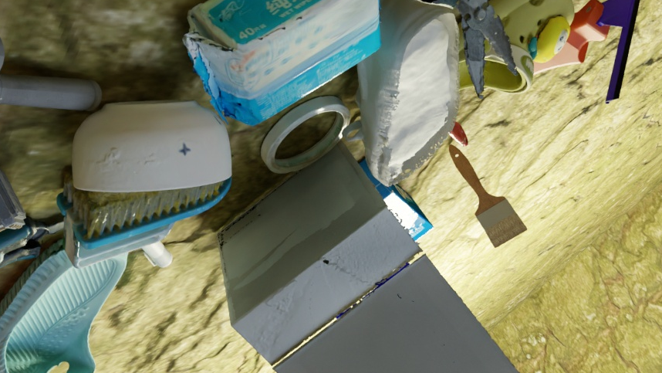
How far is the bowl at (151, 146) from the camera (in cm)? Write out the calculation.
Edges: (72, 149), (230, 142)
Physical size: about 10.5 cm
Size in pixels = sqrt((230 - 72)^2 + (149 - 142)^2) = 158 px
Focal length: about 710 px
Distance = focal length * physical size / size in pixels = 710 * 10.5 / 158 = 47.2 cm
